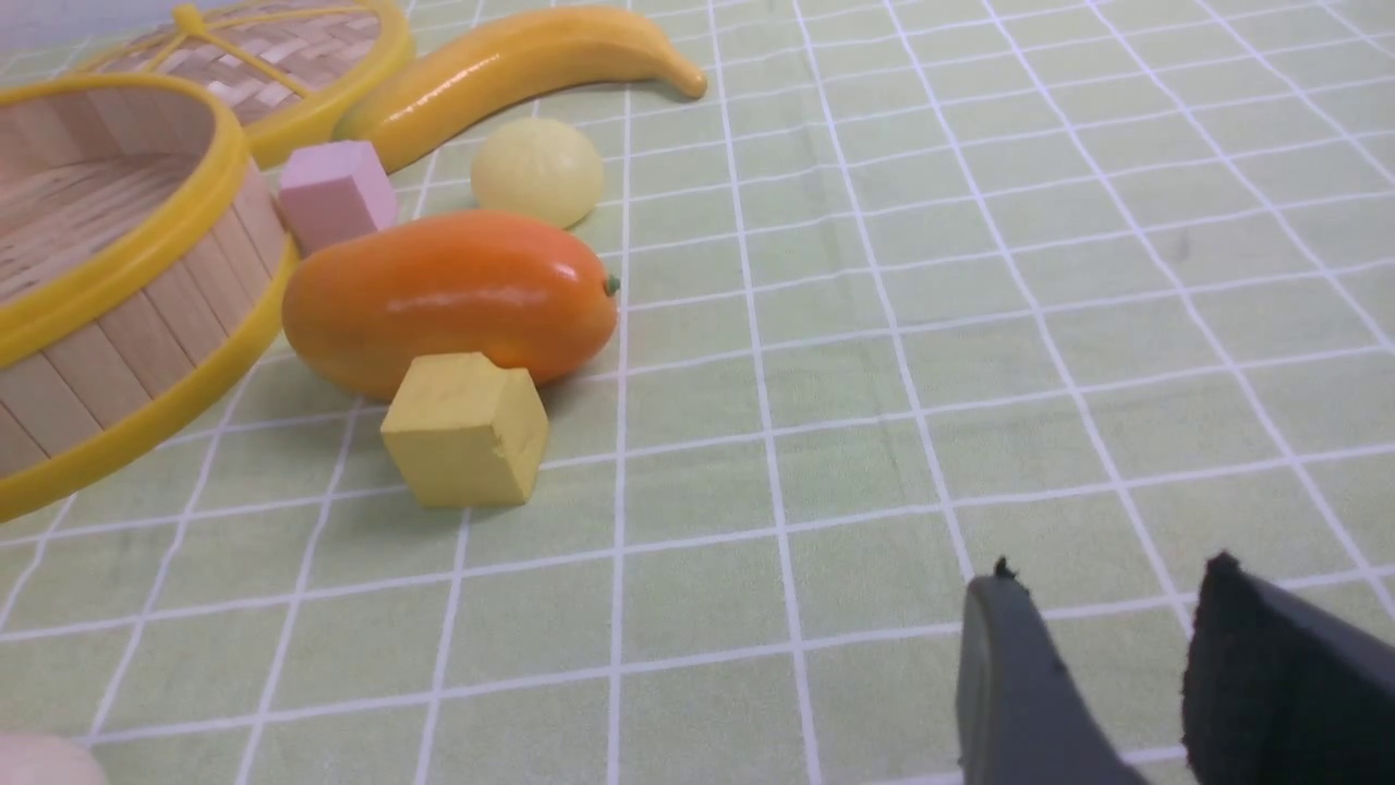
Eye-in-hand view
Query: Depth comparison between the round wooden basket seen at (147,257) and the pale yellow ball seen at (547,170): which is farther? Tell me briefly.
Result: Farther: the pale yellow ball
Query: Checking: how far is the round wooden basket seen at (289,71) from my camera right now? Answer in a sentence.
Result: The camera is 49.7 cm from the round wooden basket seen at (289,71).
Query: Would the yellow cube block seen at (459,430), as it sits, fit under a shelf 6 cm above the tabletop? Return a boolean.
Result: true
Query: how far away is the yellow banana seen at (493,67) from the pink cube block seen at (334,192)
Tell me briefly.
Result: ~12.2 cm
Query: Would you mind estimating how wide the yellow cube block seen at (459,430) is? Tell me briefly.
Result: 5.0 cm
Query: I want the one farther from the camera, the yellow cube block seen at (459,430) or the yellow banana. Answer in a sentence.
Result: It would be the yellow banana.
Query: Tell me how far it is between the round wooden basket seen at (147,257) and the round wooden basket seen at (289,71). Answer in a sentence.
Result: It comes to 21.8 cm.
